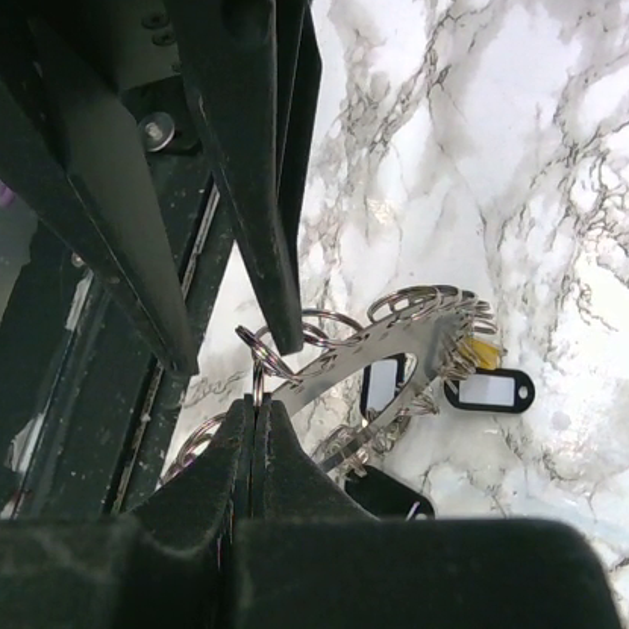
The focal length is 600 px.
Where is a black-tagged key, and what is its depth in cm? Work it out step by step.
Pixel: (494, 391)
Endpoints: (444, 391), (534, 391)
Size in pixels = 534 − 444 = 90 px
Actual size ≈ 4.4 cm
Depth = focal length × actual size ÷ size in pixels = 600 × 4.4 ÷ 90 = 29.3 cm
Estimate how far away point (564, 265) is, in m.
0.309
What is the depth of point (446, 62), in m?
0.360
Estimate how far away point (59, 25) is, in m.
0.123
